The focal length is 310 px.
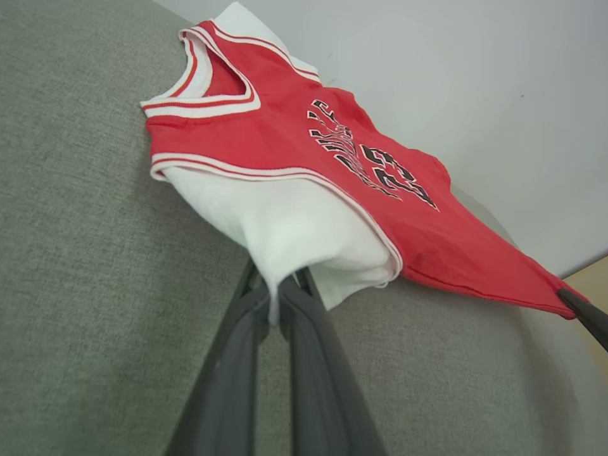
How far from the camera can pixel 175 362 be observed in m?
0.122

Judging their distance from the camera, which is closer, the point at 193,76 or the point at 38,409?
the point at 38,409

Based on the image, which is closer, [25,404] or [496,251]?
[25,404]

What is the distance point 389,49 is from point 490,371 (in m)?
0.550

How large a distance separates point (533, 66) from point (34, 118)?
832mm

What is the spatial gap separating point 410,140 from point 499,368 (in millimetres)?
560

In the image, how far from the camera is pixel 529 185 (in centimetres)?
89.4

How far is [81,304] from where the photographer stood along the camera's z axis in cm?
11.0

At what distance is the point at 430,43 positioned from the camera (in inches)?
23.13

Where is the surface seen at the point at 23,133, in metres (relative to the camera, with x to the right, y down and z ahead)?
(-0.130, -0.045, 0.126)

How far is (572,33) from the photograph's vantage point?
0.612 metres

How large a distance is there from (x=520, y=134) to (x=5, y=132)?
36.52 inches

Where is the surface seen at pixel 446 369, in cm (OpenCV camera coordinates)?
(10.7, 10.6, 23.2)

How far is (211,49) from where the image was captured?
0.275 metres

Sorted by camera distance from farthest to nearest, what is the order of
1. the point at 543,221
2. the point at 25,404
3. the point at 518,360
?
the point at 543,221
the point at 518,360
the point at 25,404

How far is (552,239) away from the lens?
1.099 metres

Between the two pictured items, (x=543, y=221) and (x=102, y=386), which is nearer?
(x=102, y=386)

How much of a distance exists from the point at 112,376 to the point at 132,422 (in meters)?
0.019

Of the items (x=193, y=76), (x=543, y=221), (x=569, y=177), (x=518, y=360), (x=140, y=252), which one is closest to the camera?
(x=140, y=252)

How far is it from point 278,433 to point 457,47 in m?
0.701

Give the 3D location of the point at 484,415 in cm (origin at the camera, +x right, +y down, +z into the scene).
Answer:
(13.6, 14.1, 23.1)

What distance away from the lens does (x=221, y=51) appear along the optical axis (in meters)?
0.280

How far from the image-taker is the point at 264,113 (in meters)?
0.237
